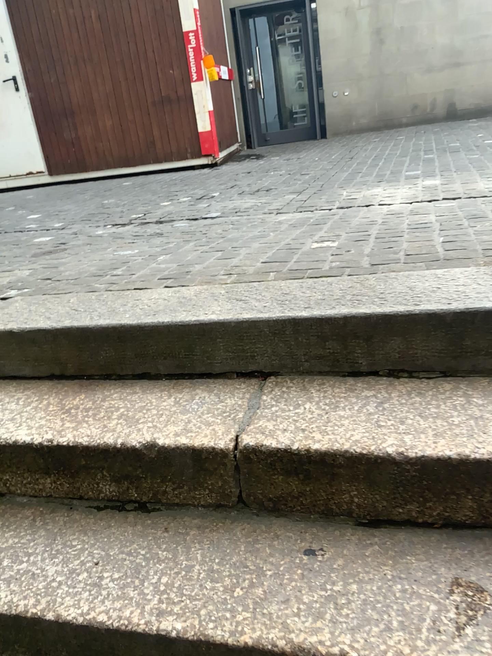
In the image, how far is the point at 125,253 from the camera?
8.32ft

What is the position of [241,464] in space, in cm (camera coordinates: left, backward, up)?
(1, -114, -30)

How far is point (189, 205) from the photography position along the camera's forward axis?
13.4ft

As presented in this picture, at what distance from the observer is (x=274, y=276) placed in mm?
1701

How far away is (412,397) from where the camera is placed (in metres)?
1.22

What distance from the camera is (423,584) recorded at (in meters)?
0.94

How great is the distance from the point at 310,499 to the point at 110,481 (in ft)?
1.50

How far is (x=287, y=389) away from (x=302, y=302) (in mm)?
240

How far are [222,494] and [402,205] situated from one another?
7.27ft

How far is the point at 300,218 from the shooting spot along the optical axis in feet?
9.71

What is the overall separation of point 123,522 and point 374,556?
1.82ft

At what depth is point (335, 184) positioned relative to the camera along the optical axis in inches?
160

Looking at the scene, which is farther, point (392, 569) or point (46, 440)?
point (46, 440)

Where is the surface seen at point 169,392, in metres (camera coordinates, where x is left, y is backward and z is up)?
(0.20, -1.42, -0.18)

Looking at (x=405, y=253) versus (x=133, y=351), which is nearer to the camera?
(x=133, y=351)

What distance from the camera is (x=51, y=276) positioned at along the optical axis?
2.24 m

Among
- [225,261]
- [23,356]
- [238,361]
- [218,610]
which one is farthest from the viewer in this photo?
[225,261]

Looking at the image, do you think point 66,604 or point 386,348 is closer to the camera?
point 66,604

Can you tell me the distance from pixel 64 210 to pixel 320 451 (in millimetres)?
4246

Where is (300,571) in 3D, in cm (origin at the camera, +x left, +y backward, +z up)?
(-10, -101, -46)

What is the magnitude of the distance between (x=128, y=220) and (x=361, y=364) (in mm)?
2794

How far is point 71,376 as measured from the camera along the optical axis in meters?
1.56

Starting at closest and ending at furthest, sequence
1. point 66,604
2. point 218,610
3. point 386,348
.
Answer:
point 218,610 < point 66,604 < point 386,348
